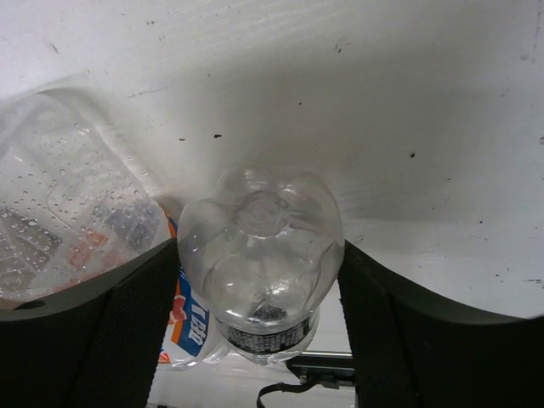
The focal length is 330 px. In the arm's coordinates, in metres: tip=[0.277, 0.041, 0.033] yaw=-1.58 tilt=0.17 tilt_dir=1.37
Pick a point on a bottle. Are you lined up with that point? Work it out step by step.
Bottle: at (261, 242)
Going straight down, the gripper lands at: (258, 246)
Offset right in the image ≈ 0.005 m
Offset up in the image ≈ 0.025 m
Image right, in the arm's axes = (cos(yaw), sin(yaw)) = (cos(-1.58), sin(-1.58)) = (-0.009, -1.000)
Image up, in the arm's axes = (-sin(yaw), cos(yaw)) = (1.000, -0.009)
Move = offset right · image right + offset up · image up = 0.005 · (-0.009, -1.000) + 0.025 · (1.000, -0.009) = (0.025, -0.005) m
New position = tip + move = (0.277, 0.041) + (0.025, -0.005) = (0.302, 0.036) m
Distance to move = √(0.025² + (-0.005)²) = 0.025 m
Lined up (within 0.02 m)? 0.025 ≥ 0.02, so no
